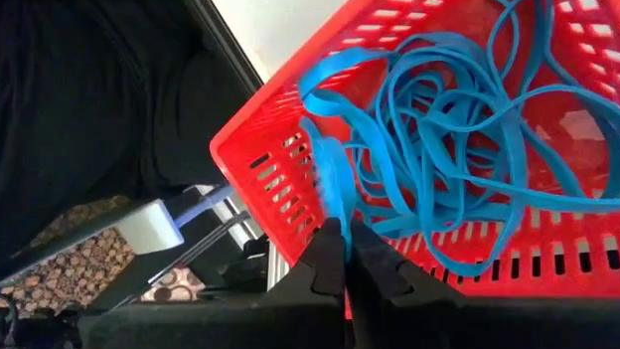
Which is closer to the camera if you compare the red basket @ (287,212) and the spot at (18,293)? red basket @ (287,212)
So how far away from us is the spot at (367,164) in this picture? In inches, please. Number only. 6.8
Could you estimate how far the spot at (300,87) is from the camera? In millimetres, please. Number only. 124
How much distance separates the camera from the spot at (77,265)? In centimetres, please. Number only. 130.6
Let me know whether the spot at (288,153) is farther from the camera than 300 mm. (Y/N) N
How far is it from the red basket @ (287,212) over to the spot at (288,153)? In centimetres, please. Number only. 3.0
